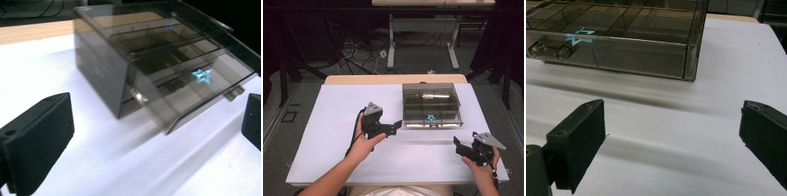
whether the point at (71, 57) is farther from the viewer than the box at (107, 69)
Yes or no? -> Yes
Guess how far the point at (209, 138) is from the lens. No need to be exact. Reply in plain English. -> The point at (209, 138) is at a depth of 10 inches.
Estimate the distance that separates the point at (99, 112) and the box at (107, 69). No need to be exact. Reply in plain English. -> The box at (107, 69) lies at a distance from the point at (99, 112) of about 3 inches.
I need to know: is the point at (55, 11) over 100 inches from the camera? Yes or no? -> No
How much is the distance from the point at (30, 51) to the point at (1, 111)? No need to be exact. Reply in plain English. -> The distance from the point at (30, 51) to the point at (1, 111) is 5 inches.
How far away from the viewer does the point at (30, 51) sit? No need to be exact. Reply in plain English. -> In this image, the depth of the point at (30, 51) is roughly 13 inches.
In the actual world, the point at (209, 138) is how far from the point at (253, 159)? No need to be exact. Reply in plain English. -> The vector from the point at (209, 138) to the point at (253, 159) has a length of 3 inches.
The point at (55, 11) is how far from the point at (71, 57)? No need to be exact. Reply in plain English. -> From the point at (71, 57) to the point at (55, 11) it is 73 inches.
